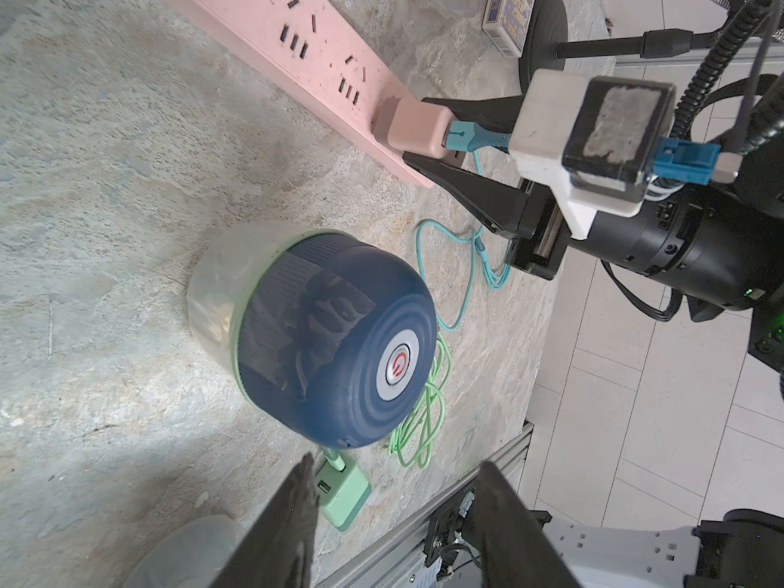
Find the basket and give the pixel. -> No basket in this image
